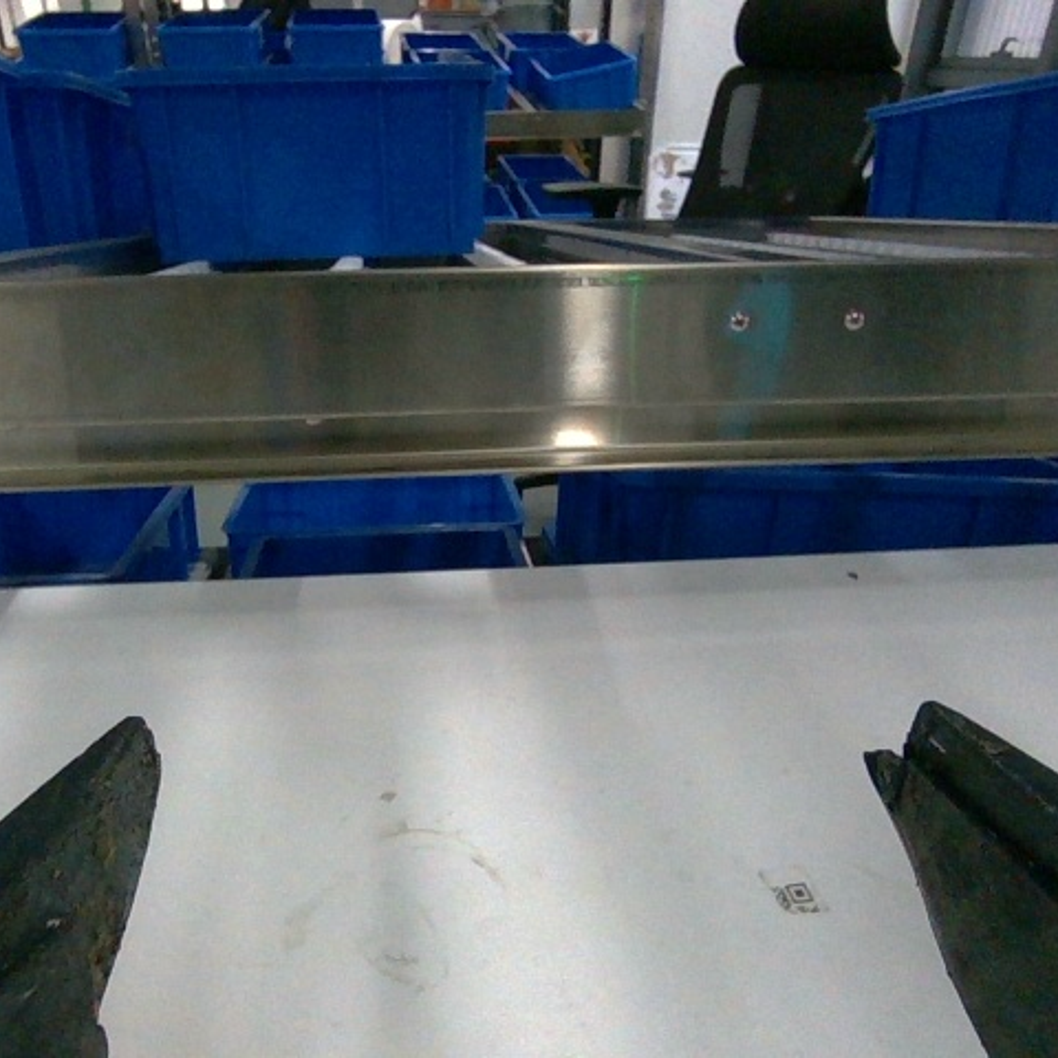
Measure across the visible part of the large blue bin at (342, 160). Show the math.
Actual size ≈ 31.1 cm
Endpoints: (148, 166), (481, 157)
Size in the image = √((481 - 148)² + (166 - 157)²) = 333 px
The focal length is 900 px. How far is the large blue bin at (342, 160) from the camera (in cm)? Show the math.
Depth = focal length · actual size / size in the image = 900 · 31.1 / 333 = 84.1 cm
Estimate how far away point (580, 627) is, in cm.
47.1
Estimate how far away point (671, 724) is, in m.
0.408
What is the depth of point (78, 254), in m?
0.773
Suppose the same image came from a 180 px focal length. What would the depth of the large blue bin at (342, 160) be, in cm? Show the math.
Depth = focal length · actual size / size in the image = 180 · 31.1 / 333 = 16.8 cm
